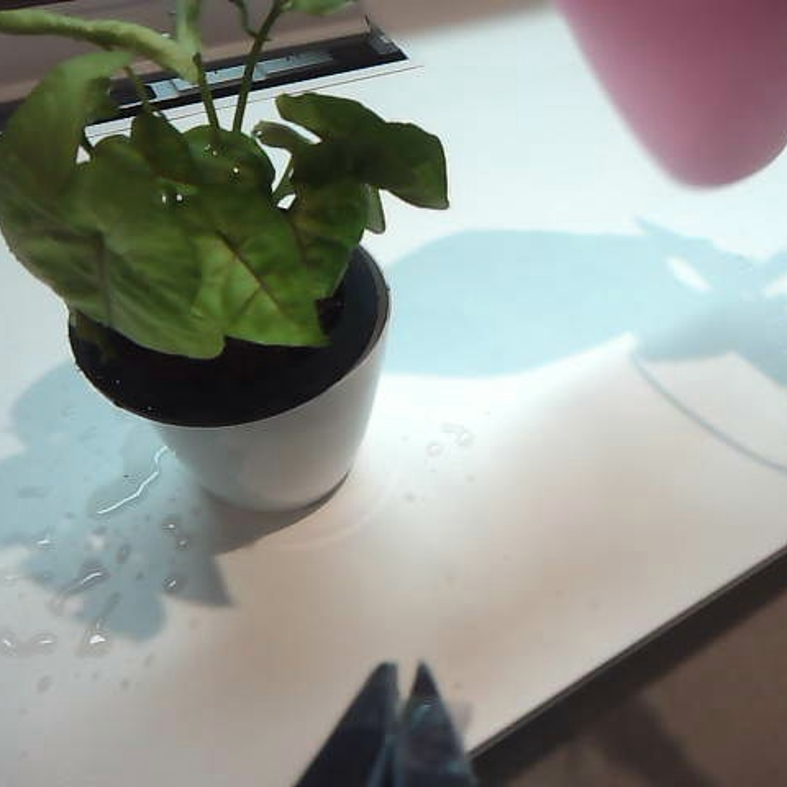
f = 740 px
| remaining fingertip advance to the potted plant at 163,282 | 125 millimetres |
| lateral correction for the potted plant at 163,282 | Left |
